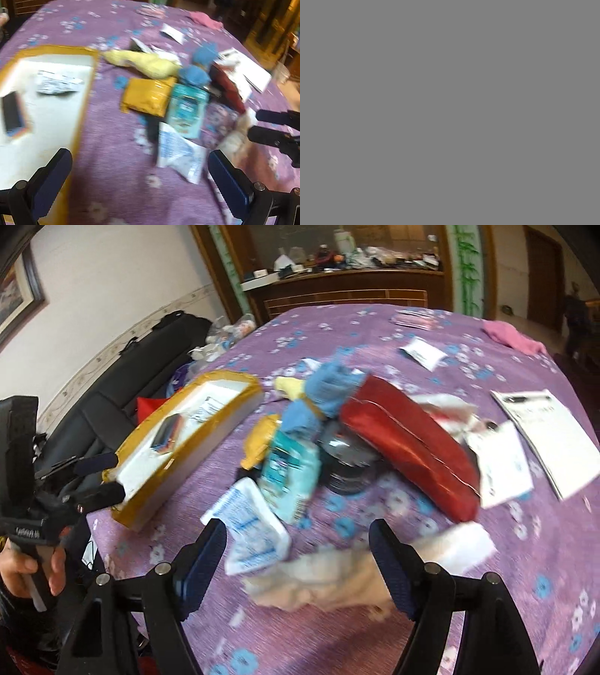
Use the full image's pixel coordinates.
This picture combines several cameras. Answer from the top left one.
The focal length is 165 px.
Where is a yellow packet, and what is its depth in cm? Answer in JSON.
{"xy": [147, 97], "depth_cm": 23.8}
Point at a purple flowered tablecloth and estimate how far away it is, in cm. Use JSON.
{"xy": [115, 198], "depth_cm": 17.4}
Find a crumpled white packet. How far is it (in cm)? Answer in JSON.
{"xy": [56, 84], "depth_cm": 25.4}
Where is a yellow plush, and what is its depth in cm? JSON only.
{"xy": [147, 62], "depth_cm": 28.9}
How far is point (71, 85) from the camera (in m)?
0.266
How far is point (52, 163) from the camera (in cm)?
8.4
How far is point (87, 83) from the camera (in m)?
0.280
